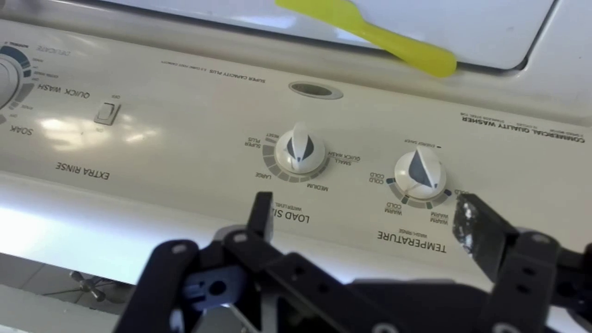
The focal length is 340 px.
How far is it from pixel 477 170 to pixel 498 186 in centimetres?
1.9

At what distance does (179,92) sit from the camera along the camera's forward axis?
0.977 feet

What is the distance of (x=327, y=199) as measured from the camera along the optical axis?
0.858 feet

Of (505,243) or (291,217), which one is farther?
(291,217)

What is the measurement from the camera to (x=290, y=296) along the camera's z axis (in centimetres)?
8.4

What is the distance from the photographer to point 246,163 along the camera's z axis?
0.892 ft

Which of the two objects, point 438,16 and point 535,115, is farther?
point 535,115

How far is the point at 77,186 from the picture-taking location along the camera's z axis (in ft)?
0.88

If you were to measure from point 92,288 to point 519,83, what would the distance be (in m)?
0.54

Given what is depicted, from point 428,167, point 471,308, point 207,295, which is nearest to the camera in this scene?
point 471,308

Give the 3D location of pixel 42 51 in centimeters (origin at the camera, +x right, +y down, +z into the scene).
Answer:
(-23.7, -10.8, 31.4)

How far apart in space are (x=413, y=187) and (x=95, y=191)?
0.786ft

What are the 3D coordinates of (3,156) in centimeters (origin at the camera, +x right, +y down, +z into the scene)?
(-23.7, -1.0, 27.3)

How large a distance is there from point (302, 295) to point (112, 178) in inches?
9.41

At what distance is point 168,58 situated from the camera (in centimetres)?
31.5

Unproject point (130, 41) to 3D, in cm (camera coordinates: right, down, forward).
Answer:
(-16.7, -12.5, 33.7)

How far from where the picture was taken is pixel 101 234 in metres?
0.25

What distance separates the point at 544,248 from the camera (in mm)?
109

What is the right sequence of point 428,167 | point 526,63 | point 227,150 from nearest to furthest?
point 428,167 < point 227,150 < point 526,63

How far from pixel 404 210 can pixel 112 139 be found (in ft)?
0.79

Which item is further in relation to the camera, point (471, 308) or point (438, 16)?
point (438, 16)

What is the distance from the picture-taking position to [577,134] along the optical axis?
0.29 meters

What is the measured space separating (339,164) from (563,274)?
0.17m
